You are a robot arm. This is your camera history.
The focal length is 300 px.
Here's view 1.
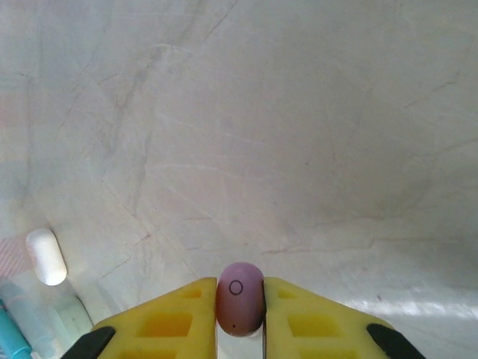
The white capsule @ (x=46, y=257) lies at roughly 29 centimeters from the camera.
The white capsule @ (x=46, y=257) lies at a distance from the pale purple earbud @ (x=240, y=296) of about 29 centimeters.
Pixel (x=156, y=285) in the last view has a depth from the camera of 20 centimeters.
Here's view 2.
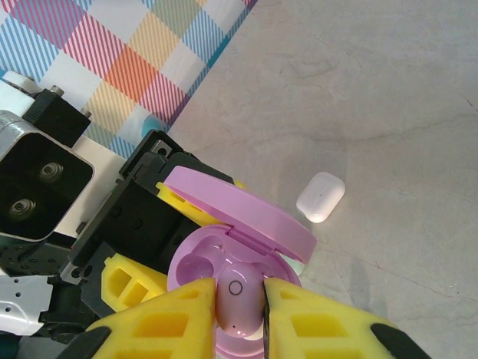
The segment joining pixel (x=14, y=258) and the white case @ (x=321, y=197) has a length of 30 centimeters.
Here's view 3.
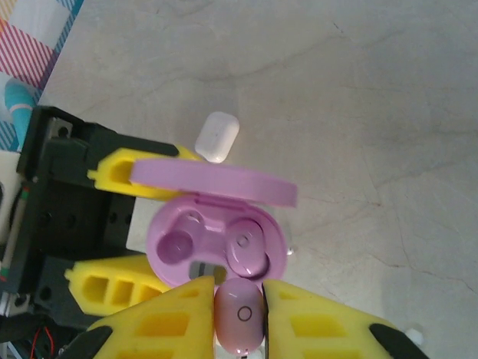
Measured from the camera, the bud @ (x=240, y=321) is 8 centimeters away.
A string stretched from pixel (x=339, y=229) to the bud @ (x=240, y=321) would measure 22 centimeters.
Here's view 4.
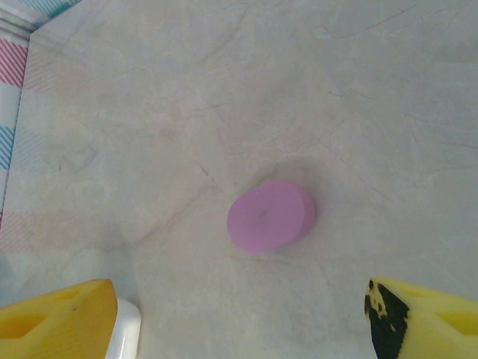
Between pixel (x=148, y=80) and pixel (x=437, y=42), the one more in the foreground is pixel (x=437, y=42).
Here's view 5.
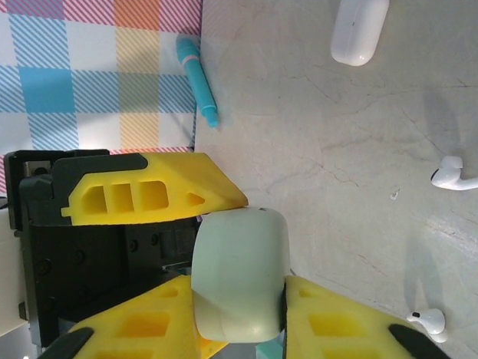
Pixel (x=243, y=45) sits 46 centimeters from the camera.
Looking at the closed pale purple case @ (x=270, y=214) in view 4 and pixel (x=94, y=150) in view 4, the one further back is pixel (x=94, y=150) in view 4.
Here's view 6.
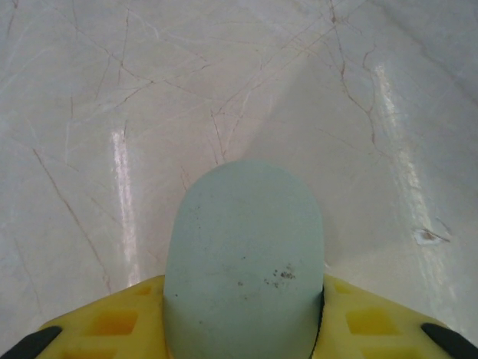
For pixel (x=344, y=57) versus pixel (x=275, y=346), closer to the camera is pixel (x=275, y=346).
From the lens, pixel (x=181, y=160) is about 11 centimeters away.
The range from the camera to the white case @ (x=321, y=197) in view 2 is 35 centimeters.
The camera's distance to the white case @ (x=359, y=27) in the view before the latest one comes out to 24 centimeters.
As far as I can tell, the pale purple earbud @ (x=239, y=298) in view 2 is 9 centimeters from the camera.
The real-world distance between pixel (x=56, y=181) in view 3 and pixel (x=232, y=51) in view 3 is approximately 31 centimeters.
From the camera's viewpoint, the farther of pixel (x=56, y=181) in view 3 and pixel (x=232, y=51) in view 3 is pixel (x=232, y=51) in view 3.
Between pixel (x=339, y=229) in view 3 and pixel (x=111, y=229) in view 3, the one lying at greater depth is pixel (x=339, y=229) in view 3.
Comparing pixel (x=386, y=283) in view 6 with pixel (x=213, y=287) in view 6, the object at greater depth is pixel (x=386, y=283) in view 6.
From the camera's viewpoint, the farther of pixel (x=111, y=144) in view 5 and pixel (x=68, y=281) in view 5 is pixel (x=111, y=144) in view 5.
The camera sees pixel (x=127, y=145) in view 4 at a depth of 34 centimeters.
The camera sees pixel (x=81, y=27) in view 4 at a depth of 45 centimeters.
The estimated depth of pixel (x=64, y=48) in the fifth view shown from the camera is 57 centimeters.
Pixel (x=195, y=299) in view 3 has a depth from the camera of 8 centimeters.
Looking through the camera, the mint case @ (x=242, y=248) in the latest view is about 8 centimeters away.
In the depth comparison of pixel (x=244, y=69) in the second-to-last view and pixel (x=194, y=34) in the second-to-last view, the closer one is pixel (x=244, y=69) in the second-to-last view.
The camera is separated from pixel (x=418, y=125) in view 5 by 22 centimeters.
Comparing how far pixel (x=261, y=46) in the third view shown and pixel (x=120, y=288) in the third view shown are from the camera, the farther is pixel (x=261, y=46) in the third view shown.
